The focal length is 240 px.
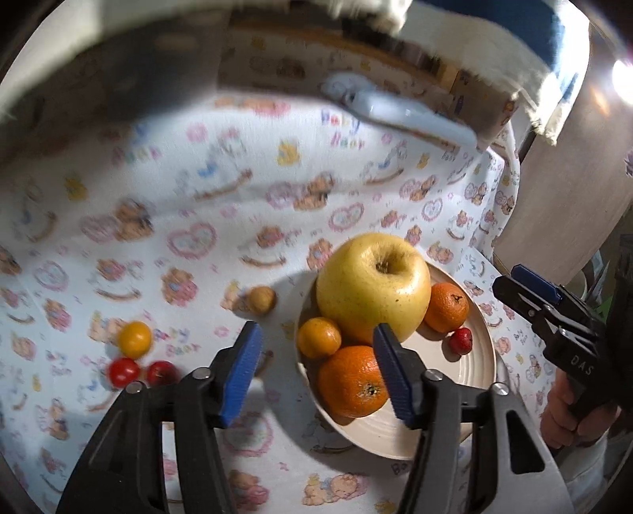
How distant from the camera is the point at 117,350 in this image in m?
0.138

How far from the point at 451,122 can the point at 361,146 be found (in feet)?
0.320

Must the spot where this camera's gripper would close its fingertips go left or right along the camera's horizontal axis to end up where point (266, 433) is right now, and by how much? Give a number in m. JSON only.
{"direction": "left", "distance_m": 0.033}

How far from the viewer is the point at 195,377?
0.225 feet

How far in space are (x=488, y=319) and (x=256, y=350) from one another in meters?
0.303

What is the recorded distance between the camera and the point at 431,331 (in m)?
0.210

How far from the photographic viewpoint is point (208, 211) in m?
0.147

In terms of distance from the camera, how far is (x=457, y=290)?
0.202m

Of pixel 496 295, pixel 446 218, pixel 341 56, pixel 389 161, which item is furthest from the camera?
pixel 446 218

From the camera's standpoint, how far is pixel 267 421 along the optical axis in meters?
0.140

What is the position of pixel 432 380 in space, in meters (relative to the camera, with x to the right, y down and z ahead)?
(0.039, 0.039, 0.068)

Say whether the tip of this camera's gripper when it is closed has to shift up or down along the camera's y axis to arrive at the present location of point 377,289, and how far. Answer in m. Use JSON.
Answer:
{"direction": "up", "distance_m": 0.020}

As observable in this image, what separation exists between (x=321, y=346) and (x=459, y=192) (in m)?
0.268

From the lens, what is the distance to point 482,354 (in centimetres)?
18.8

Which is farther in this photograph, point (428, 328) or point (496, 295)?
point (428, 328)

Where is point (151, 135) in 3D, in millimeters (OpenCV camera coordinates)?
(-84, -66, 91)

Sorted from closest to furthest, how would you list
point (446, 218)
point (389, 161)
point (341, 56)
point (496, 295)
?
1. point (496, 295)
2. point (389, 161)
3. point (341, 56)
4. point (446, 218)

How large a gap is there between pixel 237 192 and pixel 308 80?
0.136m

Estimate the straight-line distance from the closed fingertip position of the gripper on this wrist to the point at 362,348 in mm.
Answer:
38

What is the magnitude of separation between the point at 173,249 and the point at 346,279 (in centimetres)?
12.4

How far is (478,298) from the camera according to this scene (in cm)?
29.2

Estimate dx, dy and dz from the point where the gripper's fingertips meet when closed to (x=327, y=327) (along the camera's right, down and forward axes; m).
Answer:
(0.008, 0.005, 0.016)

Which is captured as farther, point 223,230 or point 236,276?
point 236,276

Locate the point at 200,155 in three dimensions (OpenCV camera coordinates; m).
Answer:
(-0.063, -0.059, 0.112)

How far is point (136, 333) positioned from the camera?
0.133m

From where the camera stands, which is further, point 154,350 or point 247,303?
point 247,303

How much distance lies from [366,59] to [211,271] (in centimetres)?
29.6
